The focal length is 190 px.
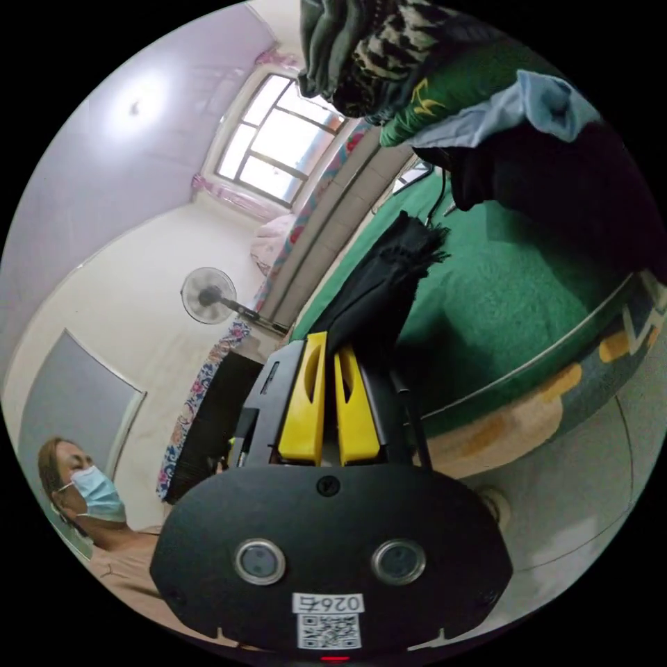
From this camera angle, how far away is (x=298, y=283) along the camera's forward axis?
6.033ft

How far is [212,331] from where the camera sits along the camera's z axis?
1.862 m

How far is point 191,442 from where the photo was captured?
3.823ft

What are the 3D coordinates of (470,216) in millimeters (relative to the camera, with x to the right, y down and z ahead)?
(234, -210, 247)

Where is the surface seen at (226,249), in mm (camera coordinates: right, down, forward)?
(-1682, -1389, 2593)

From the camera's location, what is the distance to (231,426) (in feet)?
4.571

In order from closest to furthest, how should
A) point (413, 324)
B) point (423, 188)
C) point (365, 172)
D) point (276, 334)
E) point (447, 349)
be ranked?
point (447, 349)
point (413, 324)
point (423, 188)
point (365, 172)
point (276, 334)

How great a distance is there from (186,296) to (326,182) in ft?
4.888

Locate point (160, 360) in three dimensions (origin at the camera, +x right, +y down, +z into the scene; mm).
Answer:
(-1663, 204, 1420)

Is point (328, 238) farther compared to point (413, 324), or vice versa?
point (328, 238)

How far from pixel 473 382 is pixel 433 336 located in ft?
0.301

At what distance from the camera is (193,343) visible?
168.8 cm

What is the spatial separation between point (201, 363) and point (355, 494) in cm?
207.6

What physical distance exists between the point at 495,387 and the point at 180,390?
2.041 m

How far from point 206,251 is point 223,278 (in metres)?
1.473

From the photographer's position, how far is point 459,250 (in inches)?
10.02

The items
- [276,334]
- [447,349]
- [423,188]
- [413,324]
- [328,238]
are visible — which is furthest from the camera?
[276,334]

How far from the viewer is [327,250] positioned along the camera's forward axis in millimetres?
1592

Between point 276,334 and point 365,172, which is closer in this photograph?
point 365,172

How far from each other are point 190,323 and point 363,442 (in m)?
2.322

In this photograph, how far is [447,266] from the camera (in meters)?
0.268

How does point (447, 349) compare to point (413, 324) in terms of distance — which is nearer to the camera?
point (447, 349)

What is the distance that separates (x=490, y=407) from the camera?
0.144 m
